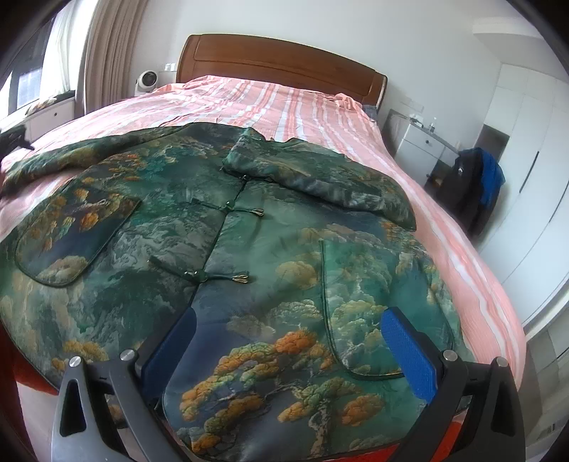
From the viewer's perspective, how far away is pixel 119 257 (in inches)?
5.52

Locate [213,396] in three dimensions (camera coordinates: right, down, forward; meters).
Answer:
(-0.041, 0.084, 0.094)

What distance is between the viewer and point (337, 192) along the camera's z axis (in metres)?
0.299

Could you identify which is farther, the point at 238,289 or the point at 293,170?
the point at 293,170

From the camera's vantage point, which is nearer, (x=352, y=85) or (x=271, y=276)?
(x=271, y=276)

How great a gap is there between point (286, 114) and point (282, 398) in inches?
48.16

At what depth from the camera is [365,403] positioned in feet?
0.363

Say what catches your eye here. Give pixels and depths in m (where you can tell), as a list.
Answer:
- white nightstand (419, 145): 1.426 m
- wooden headboard (284, 60): 1.323 m
- small white fan (145, 81): 1.307 m
- large green jacket (227, 228): 0.205 m
- curtain (110, 46)
- pocket (377, 312): 0.166 m

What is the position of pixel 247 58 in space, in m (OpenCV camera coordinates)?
(-0.339, -1.540, 1.308)

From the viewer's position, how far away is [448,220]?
46.0 cm

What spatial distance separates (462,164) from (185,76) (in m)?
2.411

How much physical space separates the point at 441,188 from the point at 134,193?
1.858 meters

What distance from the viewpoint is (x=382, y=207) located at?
30.0 centimetres

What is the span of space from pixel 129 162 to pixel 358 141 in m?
0.984

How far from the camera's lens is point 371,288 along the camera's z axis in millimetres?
184

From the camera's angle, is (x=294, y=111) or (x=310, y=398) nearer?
(x=310, y=398)

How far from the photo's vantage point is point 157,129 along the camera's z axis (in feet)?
1.191

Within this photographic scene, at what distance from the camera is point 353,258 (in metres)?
0.204
